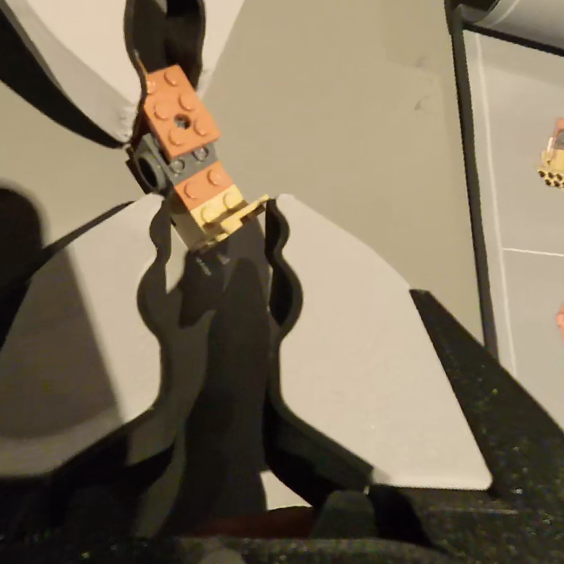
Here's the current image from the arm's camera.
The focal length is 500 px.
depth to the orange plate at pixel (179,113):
131 mm.
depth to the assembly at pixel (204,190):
134 mm.
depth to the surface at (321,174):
175 mm.
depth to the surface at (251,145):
165 mm.
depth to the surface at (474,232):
200 mm.
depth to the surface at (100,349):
79 mm.
